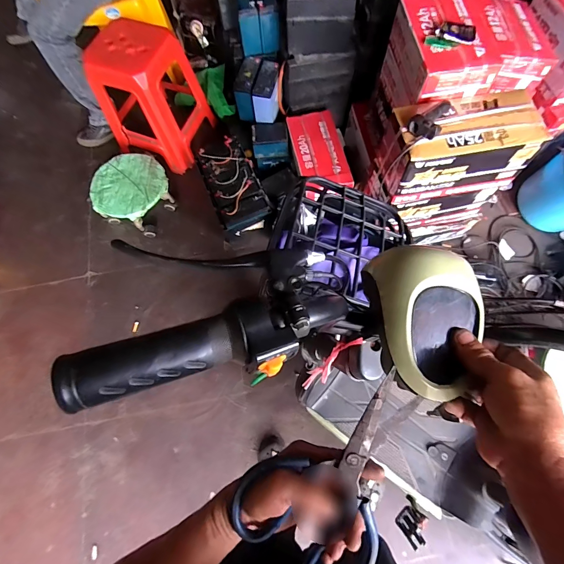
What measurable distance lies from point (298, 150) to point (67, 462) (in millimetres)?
1433

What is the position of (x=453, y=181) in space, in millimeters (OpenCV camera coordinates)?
(508, -299, 972)

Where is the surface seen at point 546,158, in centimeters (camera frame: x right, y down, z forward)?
(101.0, -47.0, 124.6)

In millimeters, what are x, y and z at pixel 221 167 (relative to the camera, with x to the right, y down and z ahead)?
(-247, -470, 1352)

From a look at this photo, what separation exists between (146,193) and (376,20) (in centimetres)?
105.1

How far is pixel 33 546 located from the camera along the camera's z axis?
43.99 inches

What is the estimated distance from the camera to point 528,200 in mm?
1318

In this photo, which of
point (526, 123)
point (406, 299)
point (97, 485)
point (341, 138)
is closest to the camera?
point (406, 299)

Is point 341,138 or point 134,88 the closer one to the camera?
point 134,88

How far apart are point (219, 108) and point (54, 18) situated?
0.662m

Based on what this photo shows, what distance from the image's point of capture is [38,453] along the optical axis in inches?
46.54

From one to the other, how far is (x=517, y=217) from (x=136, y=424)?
172.2 centimetres

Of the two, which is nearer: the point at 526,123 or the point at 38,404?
the point at 526,123

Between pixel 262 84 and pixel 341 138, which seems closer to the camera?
pixel 262 84

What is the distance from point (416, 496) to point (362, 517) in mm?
679

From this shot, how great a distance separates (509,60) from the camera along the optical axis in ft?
3.073

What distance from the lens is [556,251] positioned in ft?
4.401

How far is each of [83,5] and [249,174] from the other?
894 mm

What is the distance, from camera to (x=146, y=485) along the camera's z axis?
110.2 cm

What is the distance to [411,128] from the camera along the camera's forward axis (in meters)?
0.863

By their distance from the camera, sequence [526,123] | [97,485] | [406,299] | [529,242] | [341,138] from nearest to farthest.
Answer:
[406,299]
[526,123]
[97,485]
[529,242]
[341,138]

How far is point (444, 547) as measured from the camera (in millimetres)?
1044

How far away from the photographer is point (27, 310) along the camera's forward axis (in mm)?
1338
